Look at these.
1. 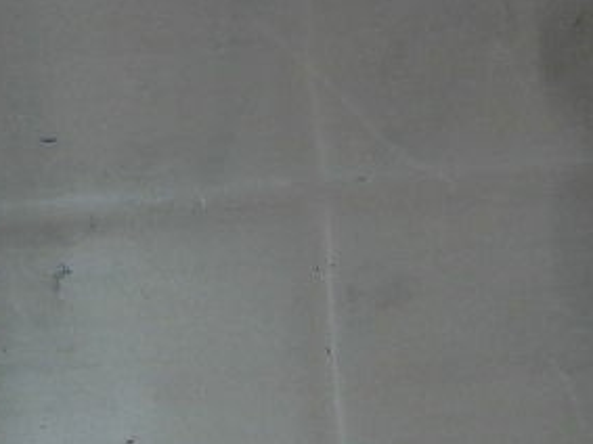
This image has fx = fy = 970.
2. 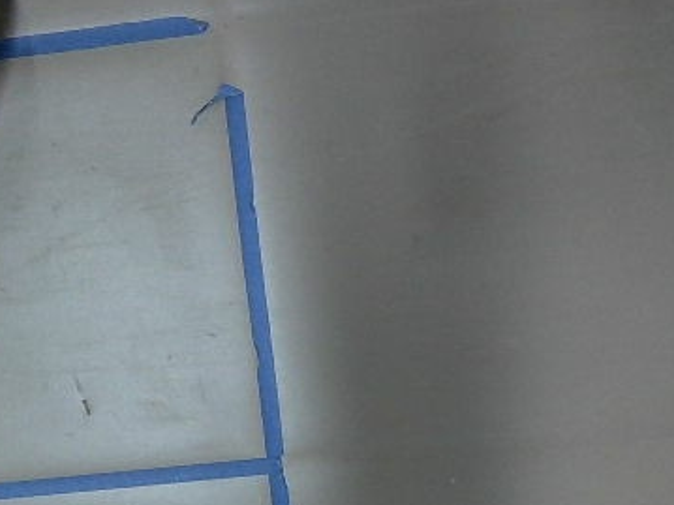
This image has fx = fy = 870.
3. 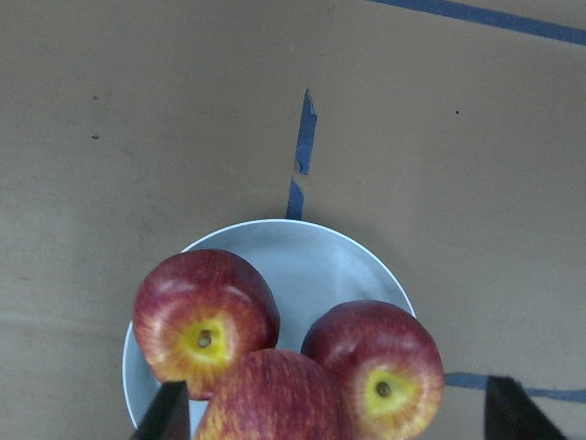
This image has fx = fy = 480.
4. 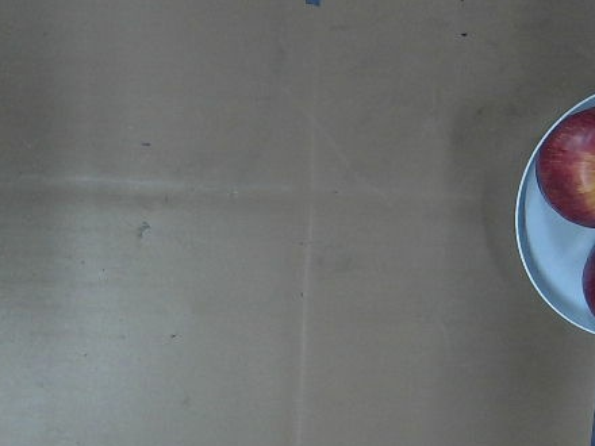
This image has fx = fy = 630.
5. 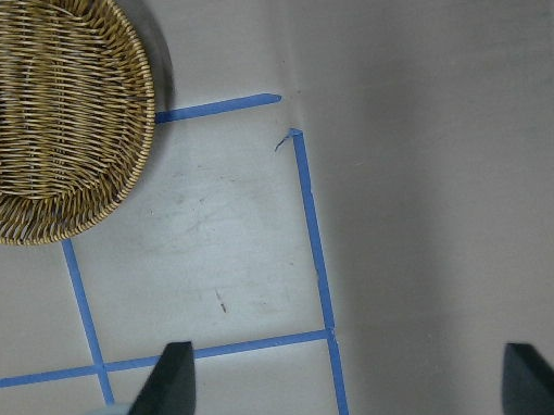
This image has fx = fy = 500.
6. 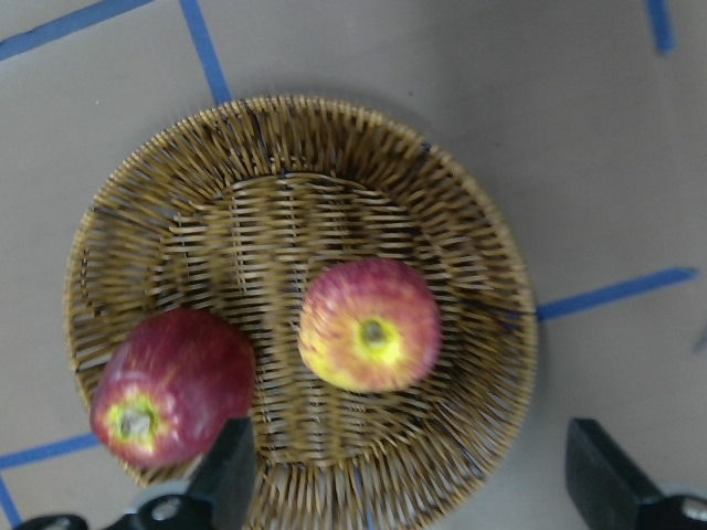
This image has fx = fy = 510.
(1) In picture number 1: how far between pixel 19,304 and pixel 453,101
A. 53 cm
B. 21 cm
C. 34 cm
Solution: B
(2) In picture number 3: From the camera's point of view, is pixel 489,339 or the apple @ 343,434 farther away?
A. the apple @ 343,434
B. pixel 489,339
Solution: B
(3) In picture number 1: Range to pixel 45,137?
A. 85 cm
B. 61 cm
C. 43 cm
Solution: C
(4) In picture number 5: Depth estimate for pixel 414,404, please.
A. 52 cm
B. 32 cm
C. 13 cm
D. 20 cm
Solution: A
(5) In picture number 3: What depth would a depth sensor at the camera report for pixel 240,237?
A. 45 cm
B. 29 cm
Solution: B
